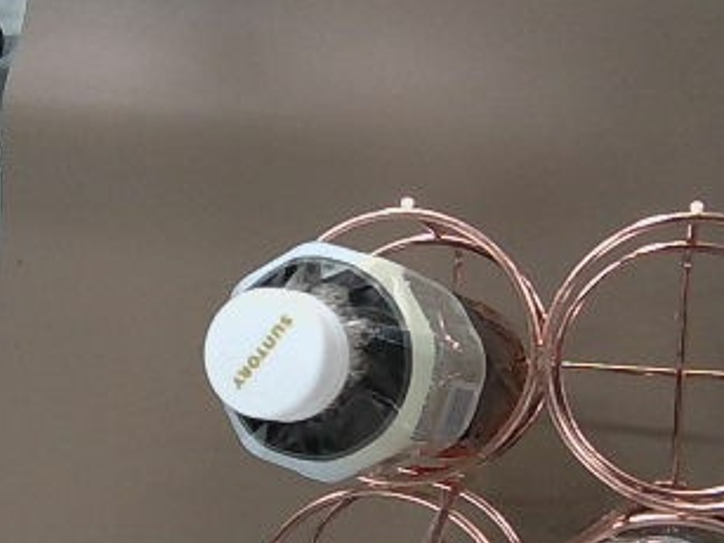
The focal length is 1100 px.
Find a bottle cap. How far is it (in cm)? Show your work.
Location: (279, 345)
Endpoints: (206, 355), (350, 355)
Size in pixels = 350 - 206 = 144 px
Real size: about 3.7 cm
Depth = focal length * real size / size in pixels = 1100 * 3.7 / 144 = 28.3 cm
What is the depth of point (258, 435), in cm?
29.1
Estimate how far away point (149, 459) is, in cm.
50.3
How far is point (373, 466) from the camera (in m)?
0.297
